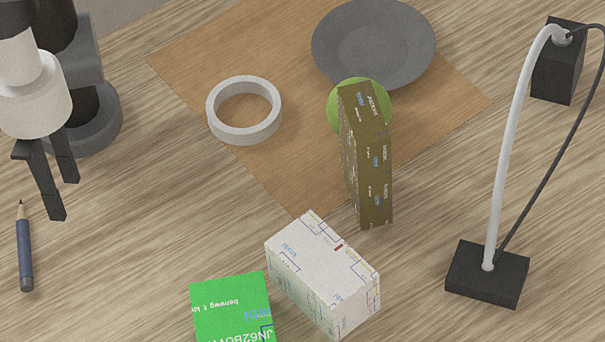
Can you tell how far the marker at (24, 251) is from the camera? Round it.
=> Approx. 1.8 meters
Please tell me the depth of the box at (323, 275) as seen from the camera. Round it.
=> Approx. 1.7 meters
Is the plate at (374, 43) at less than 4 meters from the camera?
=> Yes
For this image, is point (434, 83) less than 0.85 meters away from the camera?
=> No
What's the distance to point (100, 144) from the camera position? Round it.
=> Approx. 1.9 meters
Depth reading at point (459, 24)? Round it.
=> Approx. 2.0 meters
